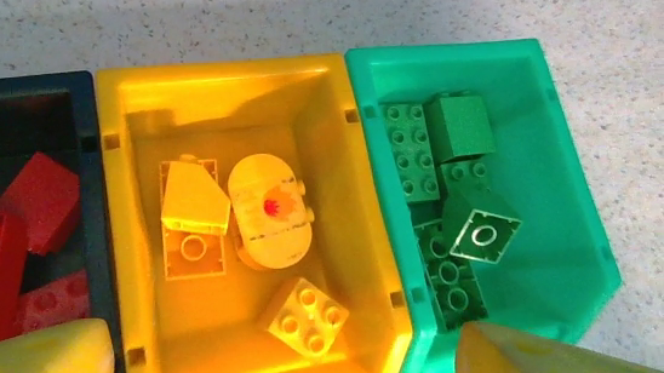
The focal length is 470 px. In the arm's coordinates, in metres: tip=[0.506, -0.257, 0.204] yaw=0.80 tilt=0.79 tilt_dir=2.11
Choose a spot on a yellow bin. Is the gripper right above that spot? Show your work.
Yellow bin: pixel (216, 80)
Going straight down, the gripper lands at: (205, 323)
Gap right in the image ~ -0.006 m, after correcting for the viewing angle (in raw pixels, the point is right of the landing spot)
Gap up in the image ~ 0.110 m
Image right, in the arm's axes = (cos(yaw), sin(yaw)) = (cos(0.80), sin(0.80)) = (0.697, 0.717)
Image up, in the arm's axes = (-sin(yaw), cos(yaw)) = (-0.717, 0.697)
Move = gap right * image right + gap up * image up = -0.006 * (0.697, 0.717) + 0.110 * (-0.717, 0.697) = (-0.083, 0.072) m
Target = tip + move = (0.506, -0.257) + (-0.083, 0.072) = (0.423, -0.185) m
Length of the move = sqrt((-0.083)**2 + 0.072**2) = 0.110 m
Lined up (within 0.02 m)? 0.110 >= 0.02, so no
